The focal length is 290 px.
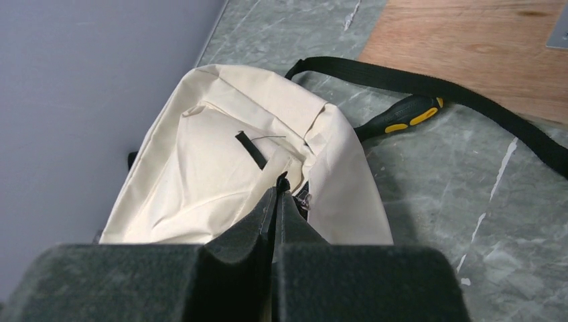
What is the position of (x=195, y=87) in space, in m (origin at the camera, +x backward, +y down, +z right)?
(-0.390, -0.097, -0.126)

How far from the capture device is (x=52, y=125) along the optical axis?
46.0cm

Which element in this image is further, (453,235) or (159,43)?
(159,43)

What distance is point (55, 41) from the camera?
16.84 inches

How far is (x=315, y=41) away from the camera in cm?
41.5

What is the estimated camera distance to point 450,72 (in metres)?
0.294

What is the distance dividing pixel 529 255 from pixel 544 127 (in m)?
0.111

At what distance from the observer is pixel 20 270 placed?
0.496m

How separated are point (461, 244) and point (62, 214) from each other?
618 mm

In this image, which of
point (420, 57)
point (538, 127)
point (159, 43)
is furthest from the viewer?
point (159, 43)

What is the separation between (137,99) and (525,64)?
0.578 m

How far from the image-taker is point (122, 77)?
1.688 ft

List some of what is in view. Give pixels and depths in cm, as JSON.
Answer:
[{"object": "black strap", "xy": [469, 100], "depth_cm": 27.4}, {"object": "black-and-yellow screwdriver", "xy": [401, 116], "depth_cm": 29.7}, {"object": "bag", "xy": [215, 153], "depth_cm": 35.0}]

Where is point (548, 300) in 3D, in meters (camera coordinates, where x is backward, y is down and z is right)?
(-0.224, 0.109, 0.201)

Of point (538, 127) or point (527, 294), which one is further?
point (538, 127)

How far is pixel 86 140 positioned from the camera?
0.504m

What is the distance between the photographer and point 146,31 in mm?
518

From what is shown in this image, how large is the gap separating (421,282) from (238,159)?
31.4cm
